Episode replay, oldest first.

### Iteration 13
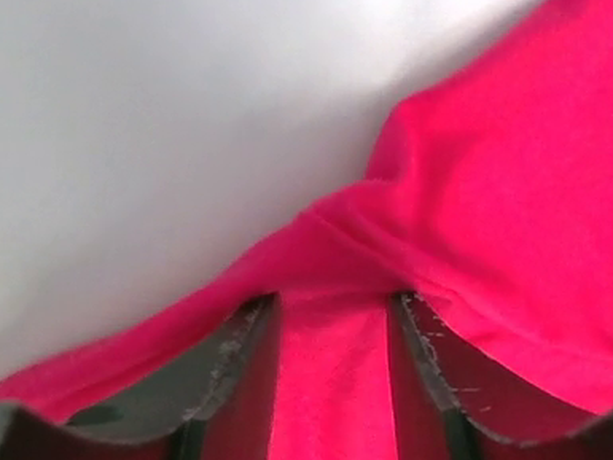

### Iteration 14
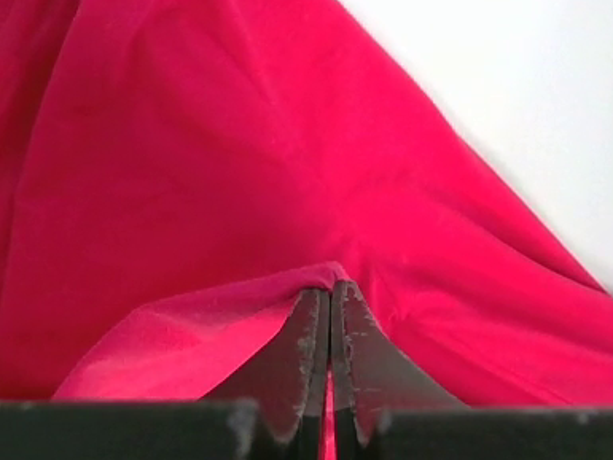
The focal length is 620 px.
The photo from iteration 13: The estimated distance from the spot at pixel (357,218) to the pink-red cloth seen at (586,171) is 64 mm.
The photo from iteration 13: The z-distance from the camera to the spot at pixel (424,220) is 148 mm.
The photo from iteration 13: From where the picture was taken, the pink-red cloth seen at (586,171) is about 158 mm away.
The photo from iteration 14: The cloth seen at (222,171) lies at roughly 257 mm from the camera.
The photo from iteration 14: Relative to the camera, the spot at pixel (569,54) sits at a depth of 351 mm.
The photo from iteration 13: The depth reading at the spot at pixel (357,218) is 143 mm.
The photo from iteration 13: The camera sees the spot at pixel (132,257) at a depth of 140 mm.
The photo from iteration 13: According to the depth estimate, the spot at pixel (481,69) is 145 mm from the camera.
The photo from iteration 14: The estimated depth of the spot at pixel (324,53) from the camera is 270 mm.
